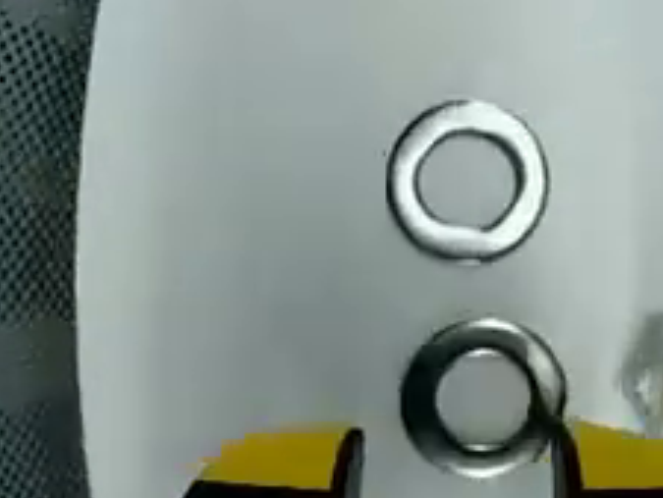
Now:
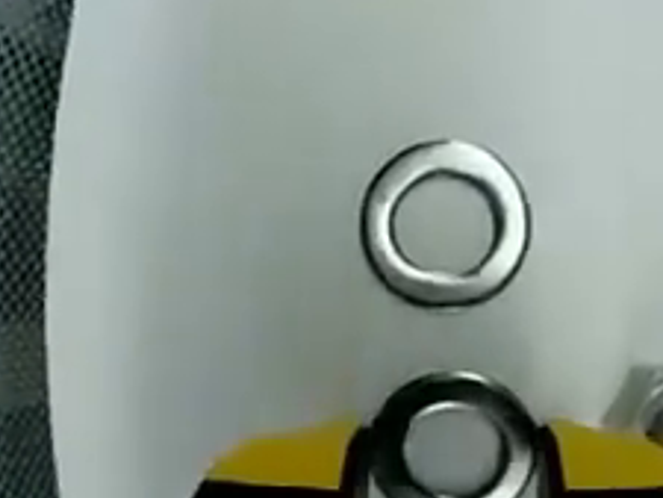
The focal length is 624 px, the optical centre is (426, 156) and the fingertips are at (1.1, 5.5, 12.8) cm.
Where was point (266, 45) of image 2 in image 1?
[290, 18]
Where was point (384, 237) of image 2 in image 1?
[409, 193]
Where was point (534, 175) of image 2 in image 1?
[551, 132]
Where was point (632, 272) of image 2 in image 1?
[645, 225]
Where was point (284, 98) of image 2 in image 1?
[309, 67]
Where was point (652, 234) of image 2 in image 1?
out of view
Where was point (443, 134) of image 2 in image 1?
[464, 93]
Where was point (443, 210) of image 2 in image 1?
[465, 167]
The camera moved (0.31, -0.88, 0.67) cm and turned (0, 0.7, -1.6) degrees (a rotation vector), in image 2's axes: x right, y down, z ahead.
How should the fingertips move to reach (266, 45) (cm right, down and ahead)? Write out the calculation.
Match in image 1: (290, 18)
Lens distortion: small
Corrected for the turn = (290, 18) rotated by (0, -0.7, 1.6) degrees = (286, 14)
Disparity in y = 14 - 45 = -31 px
Pixels from centre = 14 - 156 = -142 px
Depth = (focal length · move down - pixels from centre · move ahead) / disparity = (624 · (-0.88) - (-142) · 0.67) / (-31) = (-549.12 - (-95.14)) / (-31) = -453.98 / (-31) = 14.6 cm
Right of the camera ≈ -3.9 cm
Down from the camera ≈ -2.7 cm
From the fingertips = (right, down, depth) - fingertips = (-3.9, -2.7, 14.6) - (1.1, 5.5, 12.8) = (-5.0, -8.2, 1.8) cm
Between the fingers? no
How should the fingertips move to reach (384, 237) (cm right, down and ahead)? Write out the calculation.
Match in image 1: (409, 193)
Lens distortion: small
Corrected for the turn = (409, 193) rotated by (0, -0.7, 1.6) degrees = (400, 192)
Disparity in y = 192 - 237 = -45 px
Pixels from centre = 192 - 156 = 36 px
Depth = (focal length · move down - pixels from centre · move ahead) / disparity = (624 · (-0.88) - 36 · 0.67) / (-45) = (-549.12 - 24.12) / (-45) = -573.24 / (-45) = 12.7 cm
Right of the camera = (x - centre x) · depth / focal length = (384 - 426) · 12.7 / 624 = -0.9 cm
Down from the camera = (y - centre y) · depth / focal length = (237 - 156) · 12.7 / 624 = 1.6 cm
From the fingertips = (right, down, depth) - fingertips = (-0.9, 1.6, 12.7) - (1.1, 5.5, 12.8) = (-2.0, -3.9, -0.1) cm
Between the fingers? no
